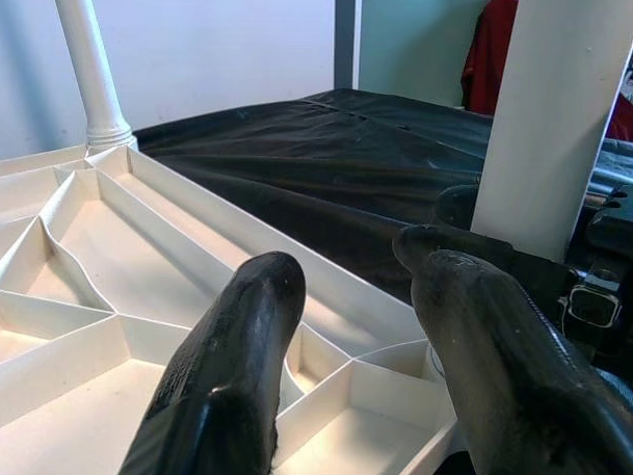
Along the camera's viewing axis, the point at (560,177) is 14 cm out.
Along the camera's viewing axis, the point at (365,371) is 18 cm out.
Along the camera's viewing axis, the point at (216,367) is 6 cm out.
